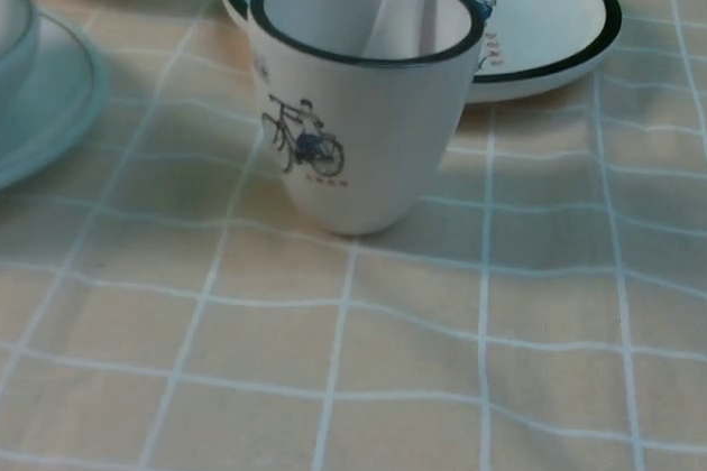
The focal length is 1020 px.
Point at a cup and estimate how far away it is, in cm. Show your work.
Location: (357, 111)
Edge pixels: (257, 99), (466, 99)
Size in pixels = 466 - 257 = 209 px
Real size ≈ 6.9 cm
Distance from the camera = focal length · real size / size in pixels = 1020 · 6.9 / 209 = 33.7 cm
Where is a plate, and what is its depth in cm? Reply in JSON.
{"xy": [547, 2], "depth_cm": 51.6}
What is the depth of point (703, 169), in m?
0.433
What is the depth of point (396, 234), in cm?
37.8
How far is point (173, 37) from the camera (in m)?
0.473
